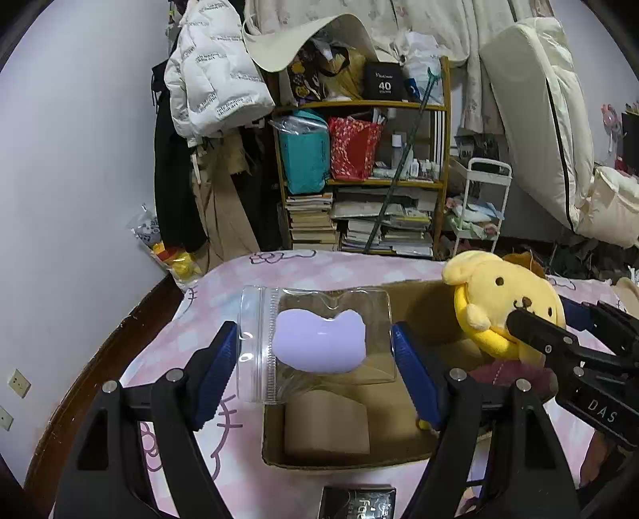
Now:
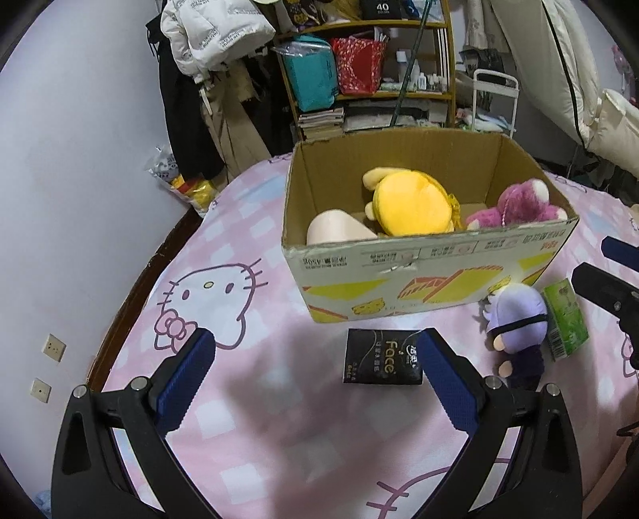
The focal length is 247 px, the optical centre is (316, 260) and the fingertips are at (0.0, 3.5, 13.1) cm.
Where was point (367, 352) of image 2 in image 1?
[341, 508]
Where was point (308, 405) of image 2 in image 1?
out of view
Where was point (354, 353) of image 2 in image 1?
[328, 509]
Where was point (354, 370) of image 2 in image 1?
out of view
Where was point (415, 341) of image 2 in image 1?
[387, 499]
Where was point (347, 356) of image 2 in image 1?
[321, 510]
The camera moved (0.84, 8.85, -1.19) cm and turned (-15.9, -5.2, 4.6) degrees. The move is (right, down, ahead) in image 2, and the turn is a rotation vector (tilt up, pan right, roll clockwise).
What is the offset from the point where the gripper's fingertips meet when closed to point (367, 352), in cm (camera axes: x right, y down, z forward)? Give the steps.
Same point in image 1: (341, 508)
Lens distortion: too large to triangulate
Depth: about 18.2 cm
Right of the camera: about 4.1 cm
Down from the camera: about 7.2 cm
Offset = (right, down, depth) - fingertips = (4.1, 7.2, 18.2) - (0.0, 3.5, 13.1) = (4.1, 3.7, 5.1) cm
If I closed now, would that point be between the fingertips? no
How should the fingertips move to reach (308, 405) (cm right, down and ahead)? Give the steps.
Same point in image 1: out of view, so can't triangulate
Depth: about 17.7 cm
Right of the camera: about -0.6 cm
Down from the camera: about 11.9 cm
Offset = (right, down, depth) - fingertips = (-0.6, 11.9, 17.7) - (0.0, 3.5, 13.1) = (-0.6, 8.4, 4.6) cm
If I closed now, would that point be between the fingertips? no
